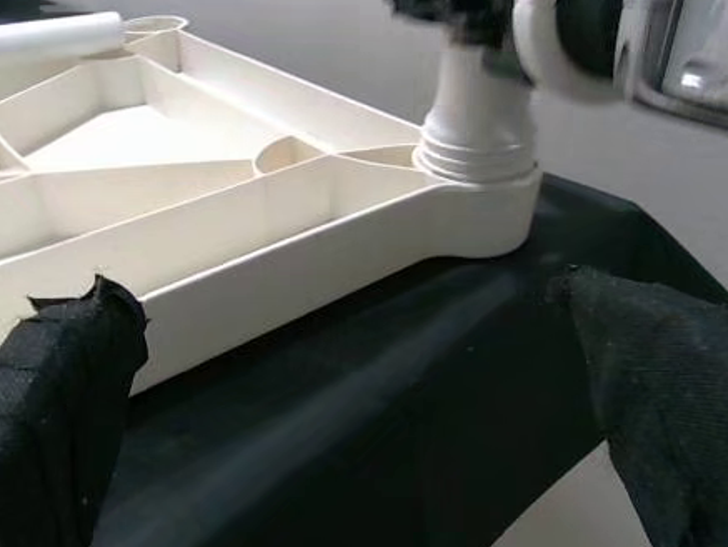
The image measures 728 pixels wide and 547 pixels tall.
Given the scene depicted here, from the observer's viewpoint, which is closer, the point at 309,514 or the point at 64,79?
the point at 309,514

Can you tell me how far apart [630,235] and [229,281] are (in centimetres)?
23.7

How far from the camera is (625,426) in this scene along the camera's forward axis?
88 mm

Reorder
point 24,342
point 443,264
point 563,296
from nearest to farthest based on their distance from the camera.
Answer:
1. point 24,342
2. point 563,296
3. point 443,264

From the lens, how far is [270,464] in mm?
231

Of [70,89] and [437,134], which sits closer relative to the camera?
[437,134]

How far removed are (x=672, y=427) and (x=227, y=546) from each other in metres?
0.17

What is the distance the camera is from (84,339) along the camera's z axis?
0.271ft

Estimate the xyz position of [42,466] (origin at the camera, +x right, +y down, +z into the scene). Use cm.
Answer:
(-3.3, 2.0, 6.8)

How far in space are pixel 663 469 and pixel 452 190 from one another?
239 mm

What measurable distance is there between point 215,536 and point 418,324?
12.2cm

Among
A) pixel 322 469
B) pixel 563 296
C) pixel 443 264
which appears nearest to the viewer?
pixel 563 296

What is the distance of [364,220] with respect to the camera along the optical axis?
0.925ft

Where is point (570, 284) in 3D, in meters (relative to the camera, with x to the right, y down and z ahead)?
(0.032, 0.002, 0.107)

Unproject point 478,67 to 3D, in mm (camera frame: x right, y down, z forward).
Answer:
(48, -87, 287)

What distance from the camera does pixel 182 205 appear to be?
0.27 meters

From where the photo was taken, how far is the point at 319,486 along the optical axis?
243 millimetres

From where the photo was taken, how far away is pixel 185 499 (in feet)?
0.70

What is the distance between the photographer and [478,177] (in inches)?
12.32

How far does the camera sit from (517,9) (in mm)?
225

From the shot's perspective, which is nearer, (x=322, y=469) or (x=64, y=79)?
(x=322, y=469)

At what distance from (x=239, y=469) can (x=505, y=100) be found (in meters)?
0.19

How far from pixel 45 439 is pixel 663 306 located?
0.242ft
